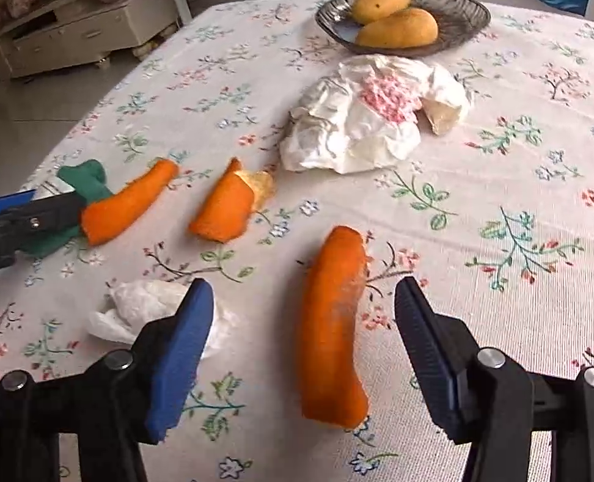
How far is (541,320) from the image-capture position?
0.399 ft

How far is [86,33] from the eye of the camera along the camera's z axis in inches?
51.52

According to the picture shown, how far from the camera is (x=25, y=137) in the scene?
50.78 inches

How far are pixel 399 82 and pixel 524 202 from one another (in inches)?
3.46

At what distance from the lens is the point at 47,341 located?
0.507ft

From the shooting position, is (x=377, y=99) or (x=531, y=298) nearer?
(x=531, y=298)

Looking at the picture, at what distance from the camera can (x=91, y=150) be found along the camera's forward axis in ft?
0.82

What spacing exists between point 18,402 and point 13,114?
219.2cm

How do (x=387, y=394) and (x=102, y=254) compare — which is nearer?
(x=387, y=394)

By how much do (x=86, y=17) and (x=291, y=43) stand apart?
1534 mm

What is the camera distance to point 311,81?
24.9 cm

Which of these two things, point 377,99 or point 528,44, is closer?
point 377,99

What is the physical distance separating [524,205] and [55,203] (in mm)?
230

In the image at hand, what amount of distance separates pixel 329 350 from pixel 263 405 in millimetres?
33

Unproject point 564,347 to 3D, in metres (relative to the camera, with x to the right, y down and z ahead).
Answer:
(0.100, 0.044, 0.112)

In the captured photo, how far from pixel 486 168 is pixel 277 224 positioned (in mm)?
110

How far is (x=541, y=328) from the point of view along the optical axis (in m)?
0.12

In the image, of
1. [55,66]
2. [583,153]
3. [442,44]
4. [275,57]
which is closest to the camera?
[583,153]

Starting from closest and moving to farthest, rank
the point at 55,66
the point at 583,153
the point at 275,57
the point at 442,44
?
the point at 583,153, the point at 442,44, the point at 275,57, the point at 55,66

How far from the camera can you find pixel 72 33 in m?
1.34

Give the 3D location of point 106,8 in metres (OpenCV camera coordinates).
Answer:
(-0.800, -0.924, 1.180)

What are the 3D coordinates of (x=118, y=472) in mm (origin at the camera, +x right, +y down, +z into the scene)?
(-29, 40, 49)

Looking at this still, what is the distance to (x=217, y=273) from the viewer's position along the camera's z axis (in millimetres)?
167
